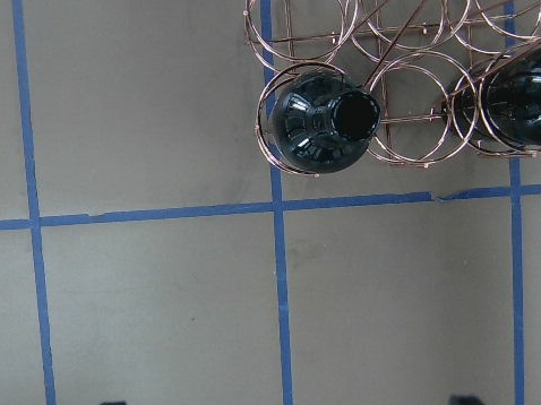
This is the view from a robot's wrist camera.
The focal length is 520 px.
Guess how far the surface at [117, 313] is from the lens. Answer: 52.1 cm
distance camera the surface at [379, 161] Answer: 52.1 cm
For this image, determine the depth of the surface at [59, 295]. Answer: 51.8 cm
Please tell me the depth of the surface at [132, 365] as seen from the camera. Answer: 52.5 cm
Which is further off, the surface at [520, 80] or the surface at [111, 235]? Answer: The surface at [111, 235]
